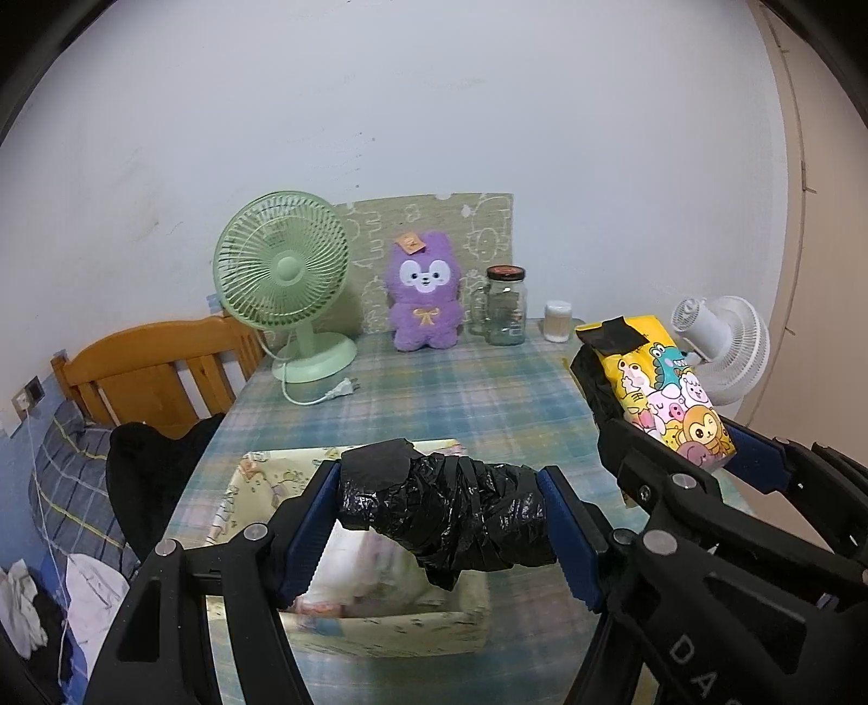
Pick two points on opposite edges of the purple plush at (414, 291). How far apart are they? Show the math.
True size ≈ 12.4 cm
Edges: (390, 293), (457, 288)
Size in pixels = √((457 − 390)² + (293 − 288)²) = 67 px
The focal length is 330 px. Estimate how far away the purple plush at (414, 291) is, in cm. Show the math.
Depth = focal length × true size ÷ size in pixels = 330 × 12.4 ÷ 67 = 61.1 cm
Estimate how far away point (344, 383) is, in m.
0.51
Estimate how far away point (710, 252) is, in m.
0.66
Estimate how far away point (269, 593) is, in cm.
5.6
